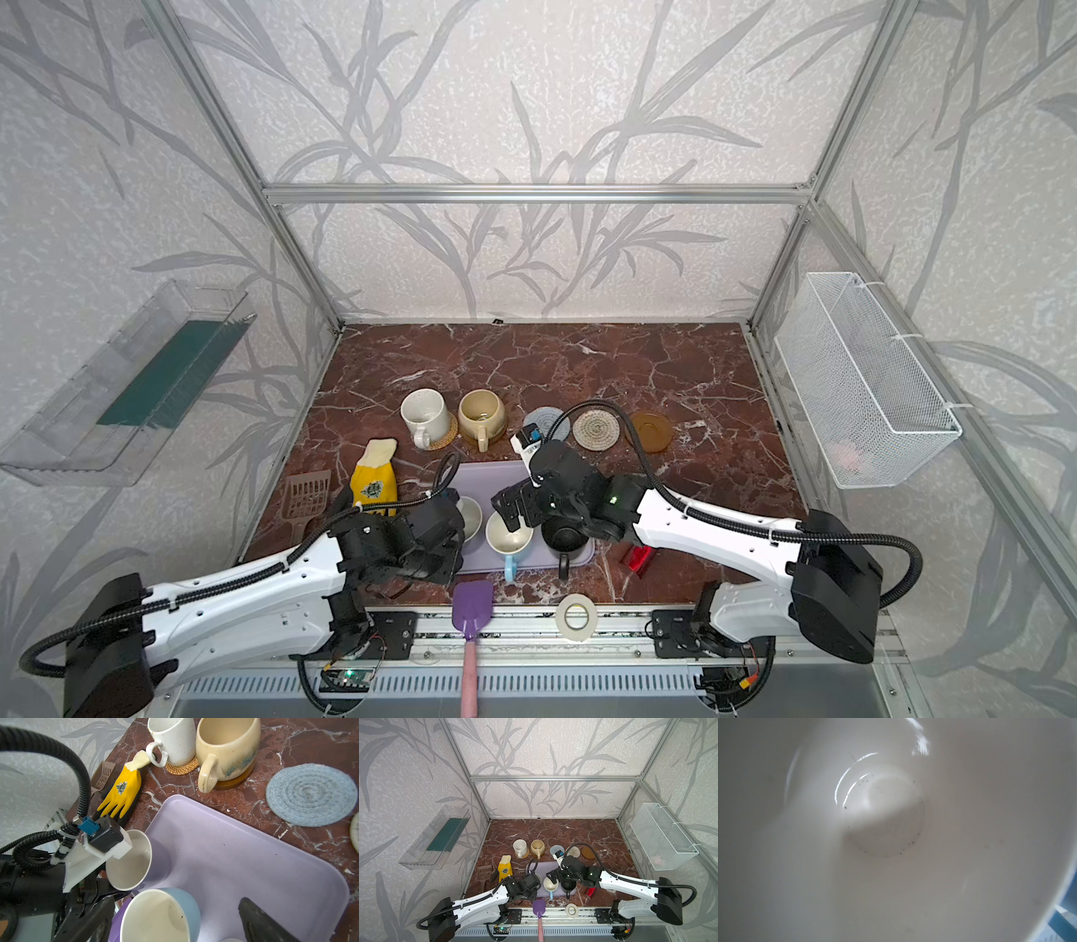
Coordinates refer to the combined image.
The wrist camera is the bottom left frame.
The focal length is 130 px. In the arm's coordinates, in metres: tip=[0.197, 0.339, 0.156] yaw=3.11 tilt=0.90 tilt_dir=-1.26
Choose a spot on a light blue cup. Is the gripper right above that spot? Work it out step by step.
Light blue cup: pixel (159, 915)
Where the gripper would land: (206, 890)
Offset right in the image: about -0.075 m
Offset up in the image: about -0.034 m
Image right, in the arm's axes = (cos(yaw), sin(yaw)) = (cos(3.11), sin(3.11)) = (-1.000, 0.032)
Image up, in the arm's axes = (-sin(yaw), cos(yaw)) = (-0.032, -1.000)
Move = offset right * image right + offset up * image up = -0.075 * (-1.000, 0.032) + (-0.034) * (-0.032, -1.000) = (0.076, 0.032) m
New position = tip + move = (0.197, 0.339) + (0.076, 0.032) = (0.273, 0.371) m
Length of the move = sqrt(0.076^2 + 0.032^2) = 0.082 m
Lined up (within 0.02 m)? 0.082 >= 0.02, so no
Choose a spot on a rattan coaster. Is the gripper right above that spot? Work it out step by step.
Rattan coaster: pixel (182, 768)
Where the gripper would land: (206, 890)
Offset right in the image: about -0.034 m
Offset up in the image: about 0.264 m
Image right, in the arm's axes = (cos(yaw), sin(yaw)) = (cos(3.11), sin(3.11)) = (-1.000, 0.032)
Image up, in the arm's axes = (-sin(yaw), cos(yaw)) = (-0.032, -1.000)
Move = offset right * image right + offset up * image up = -0.034 * (-1.000, 0.032) + 0.264 * (-0.032, -1.000) = (0.026, -0.265) m
New position = tip + move = (0.197, 0.339) + (0.026, -0.265) = (0.223, 0.074) m
Length of the move = sqrt(0.026^2 + (-0.265)^2) = 0.266 m
Lined up (within 0.02 m)? 0.266 >= 0.02, so no
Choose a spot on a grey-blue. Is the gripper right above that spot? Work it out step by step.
Grey-blue: pixel (310, 796)
Where the gripper would land: (206, 890)
Offset right in the image: about 0.175 m
Offset up in the image: about 0.133 m
Image right, in the arm's axes = (cos(yaw), sin(yaw)) = (cos(3.11), sin(3.11)) = (-1.000, 0.032)
Image up, in the arm's axes = (-sin(yaw), cos(yaw)) = (-0.032, -1.000)
Move = offset right * image right + offset up * image up = 0.175 * (-1.000, 0.032) + 0.133 * (-0.032, -1.000) = (-0.179, -0.127) m
New position = tip + move = (0.197, 0.339) + (-0.179, -0.127) = (0.018, 0.212) m
Length of the move = sqrt((-0.179)^2 + (-0.127)^2) = 0.219 m
Lined up (within 0.02 m)? 0.219 >= 0.02, so no
